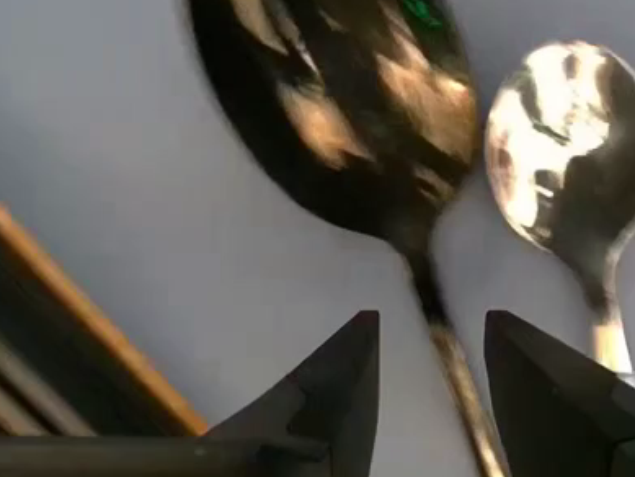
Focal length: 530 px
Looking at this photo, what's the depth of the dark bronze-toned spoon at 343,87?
Around 8.8 centimeters.
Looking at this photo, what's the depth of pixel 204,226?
Around 11.8 centimeters.
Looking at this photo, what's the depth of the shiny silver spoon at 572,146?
Around 8.7 centimeters.
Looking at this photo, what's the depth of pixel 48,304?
Around 12.6 centimeters.
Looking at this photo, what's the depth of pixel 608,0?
Around 8.1 centimeters.
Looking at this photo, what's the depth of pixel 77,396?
Around 12.9 centimeters.
